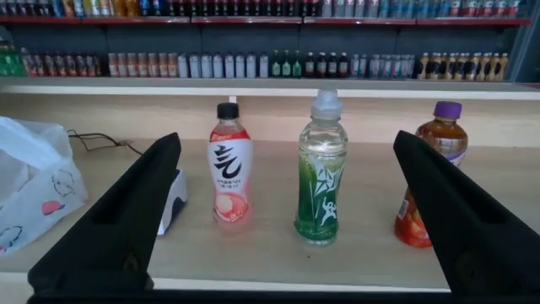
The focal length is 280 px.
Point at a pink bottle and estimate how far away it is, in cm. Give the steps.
Position in the image: (229, 146)
Endpoints: (210, 169), (250, 169)
Apparent size = 250 − 210 = 40 px
Real size ≈ 5.5 cm
Distance = focal length × real size ÷ apparent size = 280 × 5.5 ÷ 40 = 38.5 cm
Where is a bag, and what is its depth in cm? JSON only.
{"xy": [42, 185], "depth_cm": 47.8}
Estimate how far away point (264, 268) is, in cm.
40.2
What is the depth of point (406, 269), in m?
0.40
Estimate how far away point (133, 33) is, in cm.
222.6
